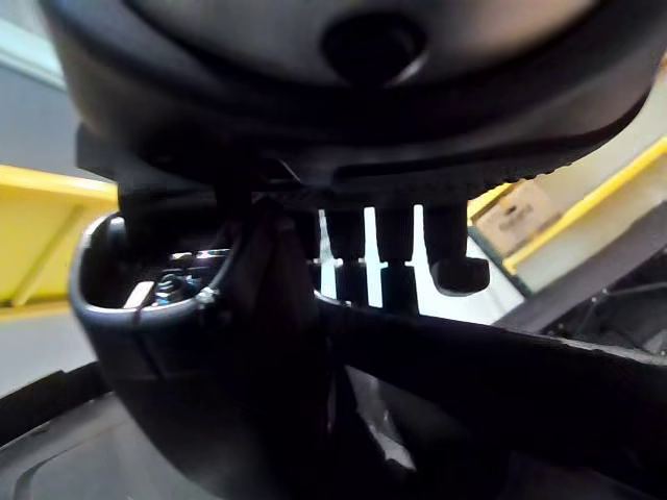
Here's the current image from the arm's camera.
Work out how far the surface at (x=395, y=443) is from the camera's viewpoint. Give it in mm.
79

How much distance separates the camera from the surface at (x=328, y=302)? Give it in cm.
8.9

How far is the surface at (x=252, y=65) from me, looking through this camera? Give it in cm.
5.2

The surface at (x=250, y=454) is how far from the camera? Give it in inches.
2.8

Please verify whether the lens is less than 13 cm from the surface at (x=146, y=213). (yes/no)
yes

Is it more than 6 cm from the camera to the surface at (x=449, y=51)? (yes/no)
no

